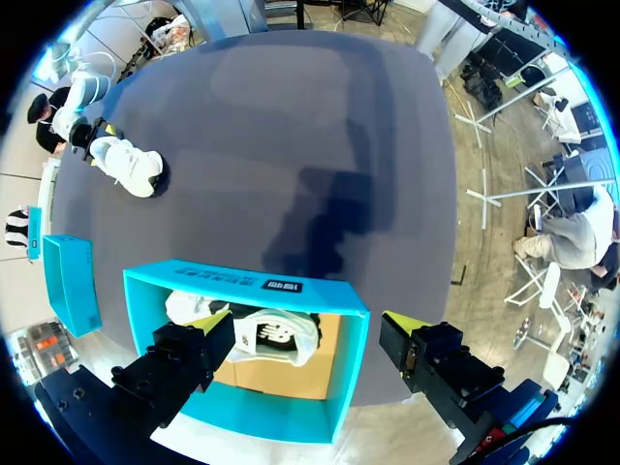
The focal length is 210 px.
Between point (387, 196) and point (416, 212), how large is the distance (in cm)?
6.7

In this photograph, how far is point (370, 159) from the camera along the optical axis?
354 mm

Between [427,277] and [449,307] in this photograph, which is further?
[449,307]

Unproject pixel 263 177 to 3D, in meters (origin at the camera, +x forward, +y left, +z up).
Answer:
(0.359, 0.081, 0.109)

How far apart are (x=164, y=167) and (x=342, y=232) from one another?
0.416 m

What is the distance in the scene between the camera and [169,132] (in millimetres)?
359

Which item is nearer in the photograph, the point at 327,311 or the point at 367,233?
the point at 327,311

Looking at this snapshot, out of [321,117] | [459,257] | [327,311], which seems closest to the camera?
[327,311]

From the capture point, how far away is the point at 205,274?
0.972ft

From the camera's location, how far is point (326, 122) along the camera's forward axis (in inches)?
13.91

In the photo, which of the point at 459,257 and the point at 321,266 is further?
the point at 459,257

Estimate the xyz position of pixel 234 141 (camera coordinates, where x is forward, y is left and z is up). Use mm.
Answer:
(357, 146, 189)

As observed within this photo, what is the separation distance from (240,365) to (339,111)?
568 millimetres

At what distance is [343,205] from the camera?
358 mm

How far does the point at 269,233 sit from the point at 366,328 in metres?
0.228

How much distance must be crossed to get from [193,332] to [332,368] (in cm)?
37.9

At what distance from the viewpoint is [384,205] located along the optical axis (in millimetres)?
356

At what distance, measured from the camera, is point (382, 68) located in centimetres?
34.5

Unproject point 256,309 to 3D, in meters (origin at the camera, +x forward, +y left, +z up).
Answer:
(0.301, 0.082, -0.113)

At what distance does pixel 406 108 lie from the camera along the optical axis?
1.144 ft

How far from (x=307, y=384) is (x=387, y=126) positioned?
567mm

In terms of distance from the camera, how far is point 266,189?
14.13 inches

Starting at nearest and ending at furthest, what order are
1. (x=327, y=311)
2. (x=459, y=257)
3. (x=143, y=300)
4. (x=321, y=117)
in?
(x=327, y=311) < (x=143, y=300) < (x=321, y=117) < (x=459, y=257)
